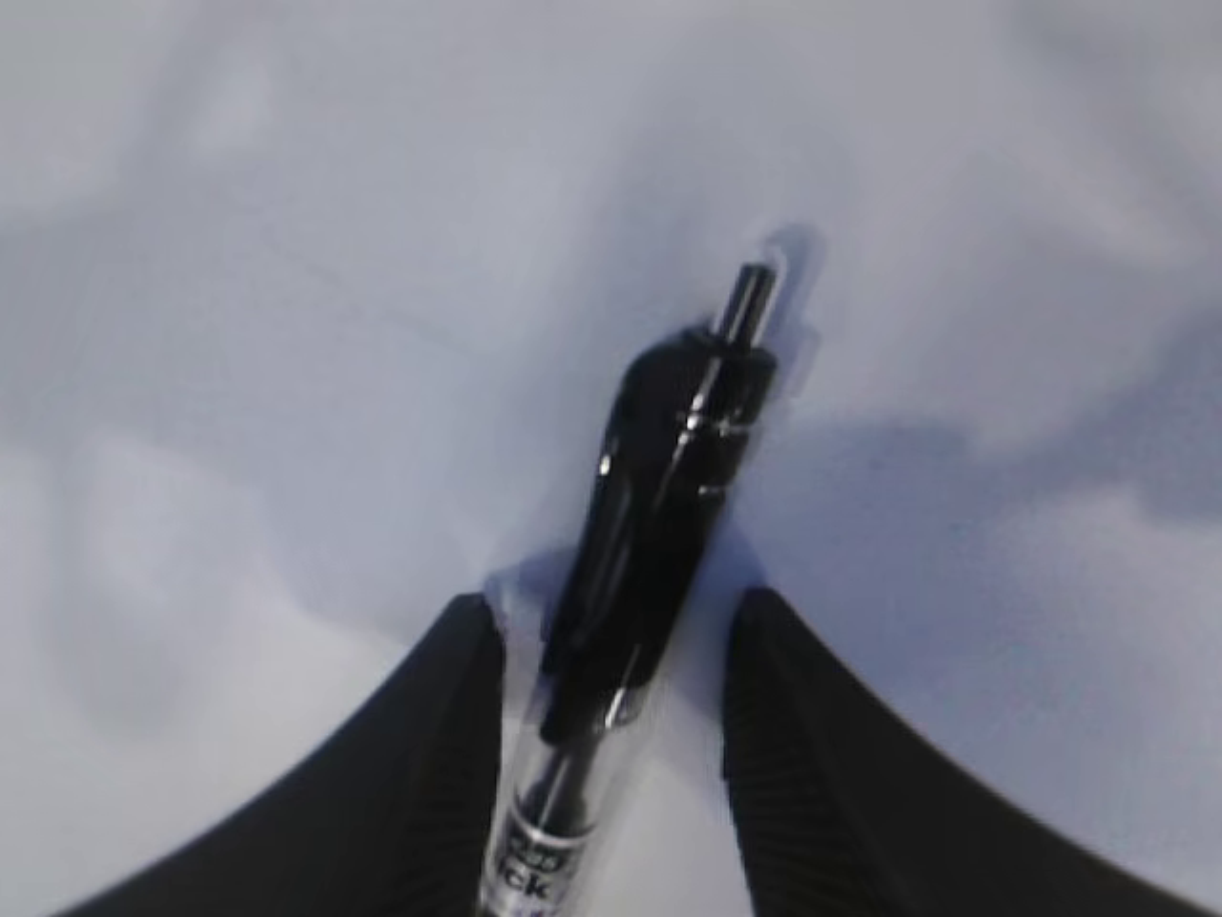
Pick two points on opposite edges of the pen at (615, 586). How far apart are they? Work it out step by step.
Real size ≈ 1.3 cm
Opposite edges: (571, 570), (679, 610)
Apparent size = √((679 - 571)² + (610 - 570)²) = 115 px
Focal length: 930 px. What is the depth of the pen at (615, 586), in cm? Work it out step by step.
Depth = focal length · real size / apparent size = 930 · 1.3 / 115 = 10.5 cm
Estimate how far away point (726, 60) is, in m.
0.097
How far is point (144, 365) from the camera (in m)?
0.115
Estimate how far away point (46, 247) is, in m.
0.112
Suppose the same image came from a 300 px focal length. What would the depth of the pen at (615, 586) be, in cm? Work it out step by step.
Depth = focal length · real size / apparent size = 300 · 1.3 / 115 = 3.4 cm
